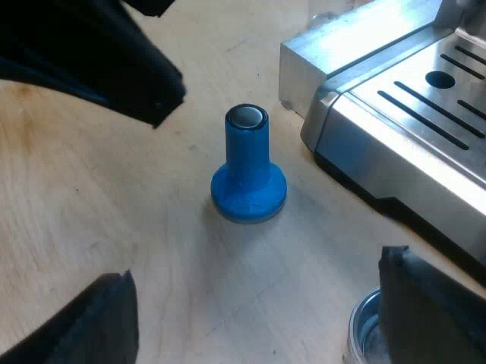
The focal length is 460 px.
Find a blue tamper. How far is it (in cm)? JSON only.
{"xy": [248, 178], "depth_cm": 28.4}
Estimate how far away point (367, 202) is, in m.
0.309
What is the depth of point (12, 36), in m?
0.144
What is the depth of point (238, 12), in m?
0.475
